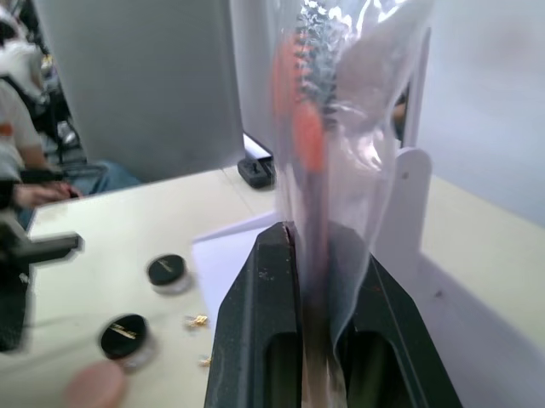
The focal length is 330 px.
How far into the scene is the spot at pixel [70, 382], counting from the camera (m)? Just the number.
0.33

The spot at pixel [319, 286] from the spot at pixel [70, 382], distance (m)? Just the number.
0.37

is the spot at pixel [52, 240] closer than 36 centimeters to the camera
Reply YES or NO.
YES

